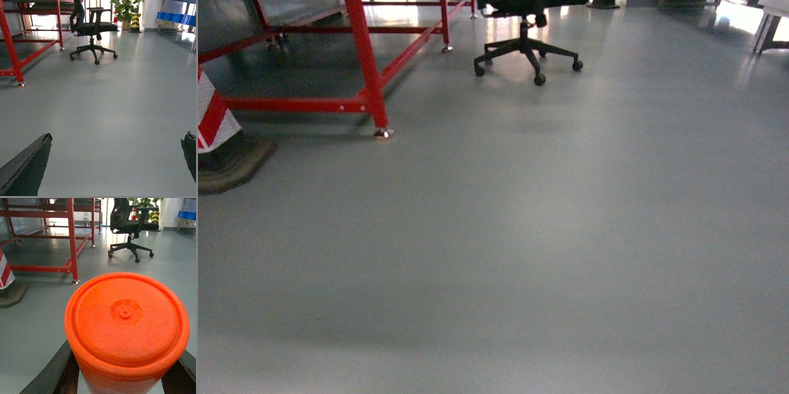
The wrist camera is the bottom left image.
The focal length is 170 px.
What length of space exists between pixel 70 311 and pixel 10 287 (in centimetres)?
133.7

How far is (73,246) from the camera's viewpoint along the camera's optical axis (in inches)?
51.16

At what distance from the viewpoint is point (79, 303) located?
6.7 centimetres

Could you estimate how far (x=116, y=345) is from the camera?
0.059 meters

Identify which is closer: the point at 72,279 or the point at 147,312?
the point at 147,312

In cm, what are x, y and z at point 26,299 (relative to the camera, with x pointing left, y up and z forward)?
(53.4, -2.6, 124.6)

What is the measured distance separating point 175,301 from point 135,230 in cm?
206.4

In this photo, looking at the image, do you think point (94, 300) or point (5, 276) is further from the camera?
point (5, 276)

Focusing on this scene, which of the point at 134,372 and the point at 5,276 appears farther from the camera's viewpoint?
the point at 5,276

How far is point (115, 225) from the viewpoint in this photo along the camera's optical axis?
6.541 ft

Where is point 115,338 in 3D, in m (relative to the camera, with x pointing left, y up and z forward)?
(-0.006, -0.016, 0.061)

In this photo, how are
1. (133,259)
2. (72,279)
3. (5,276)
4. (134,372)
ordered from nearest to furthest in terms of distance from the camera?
(134,372)
(5,276)
(72,279)
(133,259)

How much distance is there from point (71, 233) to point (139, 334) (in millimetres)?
1306

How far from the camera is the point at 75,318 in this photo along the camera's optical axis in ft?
0.213

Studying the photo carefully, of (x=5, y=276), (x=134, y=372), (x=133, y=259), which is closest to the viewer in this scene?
(x=134, y=372)

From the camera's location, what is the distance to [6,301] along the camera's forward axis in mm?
1174

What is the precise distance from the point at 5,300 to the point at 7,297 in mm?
38

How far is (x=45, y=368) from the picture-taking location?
0.069 meters

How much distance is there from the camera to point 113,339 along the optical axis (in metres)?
0.061

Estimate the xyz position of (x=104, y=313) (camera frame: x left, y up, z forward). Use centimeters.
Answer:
(-0.3, -0.7, 6.5)

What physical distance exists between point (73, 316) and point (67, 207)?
4.173 ft

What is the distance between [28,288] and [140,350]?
1.477m

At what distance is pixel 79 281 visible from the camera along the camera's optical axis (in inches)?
58.34
